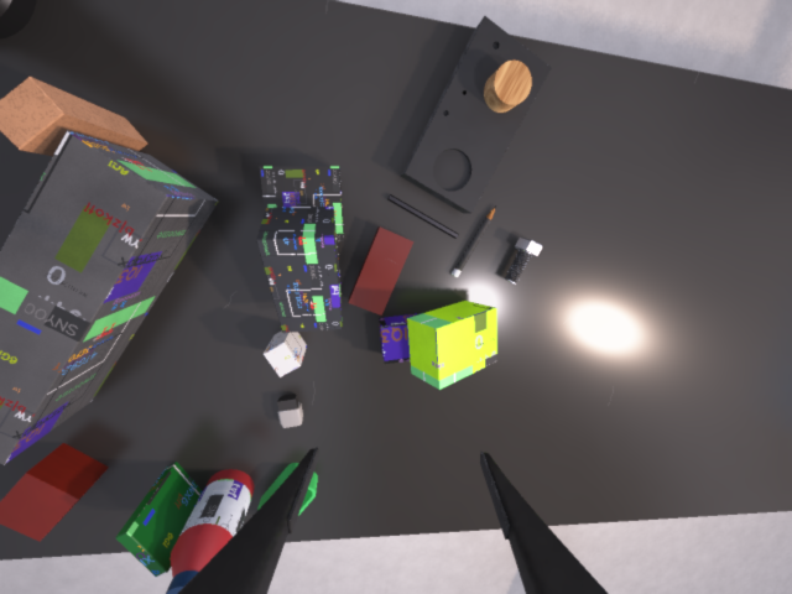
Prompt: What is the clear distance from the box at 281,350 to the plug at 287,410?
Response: approx. 1.8 inches

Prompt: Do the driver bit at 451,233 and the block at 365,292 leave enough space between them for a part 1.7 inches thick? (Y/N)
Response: N

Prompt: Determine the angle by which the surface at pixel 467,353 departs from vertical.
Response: approx. 63°

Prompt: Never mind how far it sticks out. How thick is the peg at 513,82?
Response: approx. 1.3 inches

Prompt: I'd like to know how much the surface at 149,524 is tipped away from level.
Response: approx. 90°

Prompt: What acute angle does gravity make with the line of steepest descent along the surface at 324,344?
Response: approx. 90°

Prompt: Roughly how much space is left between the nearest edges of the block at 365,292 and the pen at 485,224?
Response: approx. 2.2 inches

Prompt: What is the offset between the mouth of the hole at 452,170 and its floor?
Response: approx. 0.2 inches

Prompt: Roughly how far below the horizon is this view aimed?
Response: approx. 74°

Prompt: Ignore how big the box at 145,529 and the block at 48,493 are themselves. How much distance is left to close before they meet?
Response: approx. 2.3 inches

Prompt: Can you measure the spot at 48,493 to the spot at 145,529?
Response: approx. 4.1 inches

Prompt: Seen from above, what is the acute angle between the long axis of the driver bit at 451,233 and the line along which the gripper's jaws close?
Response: approx. 28°

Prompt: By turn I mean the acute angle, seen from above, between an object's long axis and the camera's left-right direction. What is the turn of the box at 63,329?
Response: approx. 53°

